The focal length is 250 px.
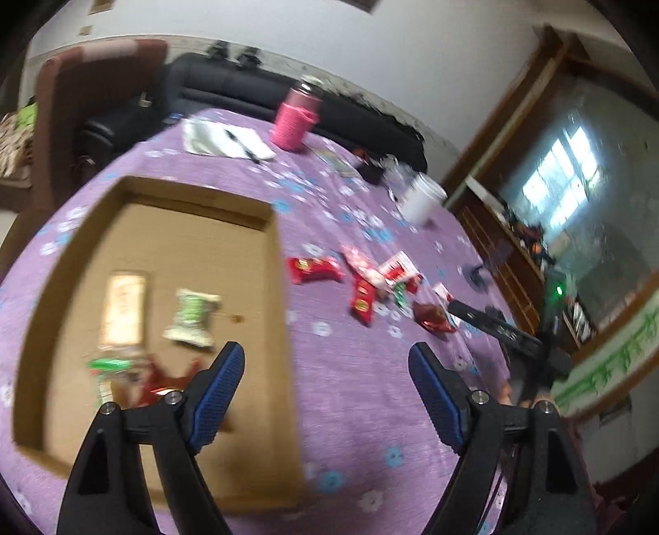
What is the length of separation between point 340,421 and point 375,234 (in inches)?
12.74

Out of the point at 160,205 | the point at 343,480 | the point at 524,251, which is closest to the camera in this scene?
the point at 343,480

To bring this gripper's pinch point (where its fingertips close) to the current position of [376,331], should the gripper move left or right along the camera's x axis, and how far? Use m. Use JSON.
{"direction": "right", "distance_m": 0.059}

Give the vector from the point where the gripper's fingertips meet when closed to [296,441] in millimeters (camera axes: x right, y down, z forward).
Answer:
(-20, 73, 9)

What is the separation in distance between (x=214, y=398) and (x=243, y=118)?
2.347 feet

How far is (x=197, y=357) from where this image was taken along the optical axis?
6.90 inches

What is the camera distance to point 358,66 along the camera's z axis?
121.3 cm

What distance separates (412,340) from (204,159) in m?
0.433

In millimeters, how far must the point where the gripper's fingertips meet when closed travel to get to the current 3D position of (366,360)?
145

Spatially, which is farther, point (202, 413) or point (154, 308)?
point (154, 308)

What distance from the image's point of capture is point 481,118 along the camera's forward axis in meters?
1.427

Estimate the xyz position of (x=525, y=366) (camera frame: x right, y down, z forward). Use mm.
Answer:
(211, 95, 195)

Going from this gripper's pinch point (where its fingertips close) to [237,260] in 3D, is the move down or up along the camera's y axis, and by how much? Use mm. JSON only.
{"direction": "up", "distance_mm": 53}

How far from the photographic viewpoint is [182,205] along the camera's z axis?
26.1 cm

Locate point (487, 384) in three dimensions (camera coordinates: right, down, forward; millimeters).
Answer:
(259, 174, 322)

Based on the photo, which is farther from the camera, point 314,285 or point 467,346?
point 467,346

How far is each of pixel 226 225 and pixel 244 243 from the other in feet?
0.117

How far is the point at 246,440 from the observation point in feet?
0.496

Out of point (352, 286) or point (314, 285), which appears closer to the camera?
point (314, 285)

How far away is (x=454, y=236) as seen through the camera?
0.670m

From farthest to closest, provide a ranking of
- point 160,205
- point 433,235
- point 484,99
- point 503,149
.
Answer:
point 484,99 > point 503,149 > point 433,235 > point 160,205

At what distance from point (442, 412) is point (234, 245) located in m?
0.263

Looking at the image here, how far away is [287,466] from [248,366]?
8.9 centimetres

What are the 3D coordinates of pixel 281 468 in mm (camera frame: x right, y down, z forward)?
(-33, 137, 141)

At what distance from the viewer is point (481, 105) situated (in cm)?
134.6

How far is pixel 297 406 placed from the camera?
191 millimetres

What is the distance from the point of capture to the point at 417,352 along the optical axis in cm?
10.1
